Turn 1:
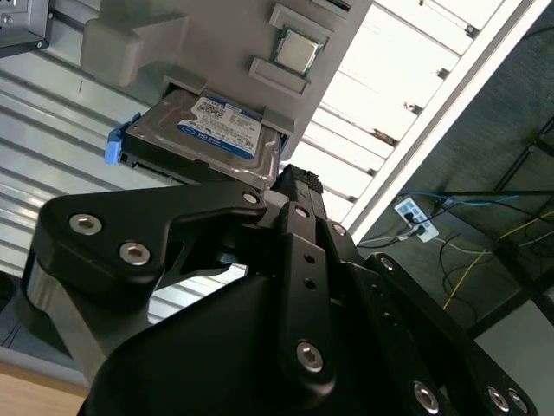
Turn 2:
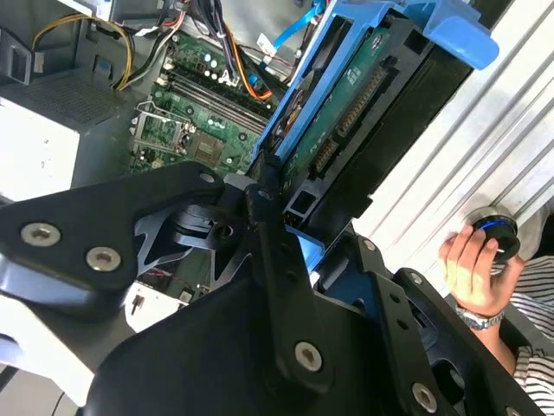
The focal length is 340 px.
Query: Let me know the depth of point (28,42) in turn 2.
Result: 33.5 cm.
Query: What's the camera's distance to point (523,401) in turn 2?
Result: 8.5 cm.
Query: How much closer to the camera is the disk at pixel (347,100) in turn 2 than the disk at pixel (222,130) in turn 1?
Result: 15.5 cm.
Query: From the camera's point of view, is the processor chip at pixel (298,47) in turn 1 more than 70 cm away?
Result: No.
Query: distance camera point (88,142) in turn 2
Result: 34.0 cm.
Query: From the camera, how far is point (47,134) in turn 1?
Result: 37.8 cm.
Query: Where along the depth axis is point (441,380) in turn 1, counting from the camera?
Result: 9.5 cm.
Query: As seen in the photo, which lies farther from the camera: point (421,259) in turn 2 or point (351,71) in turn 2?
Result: Point (421,259) in turn 2.
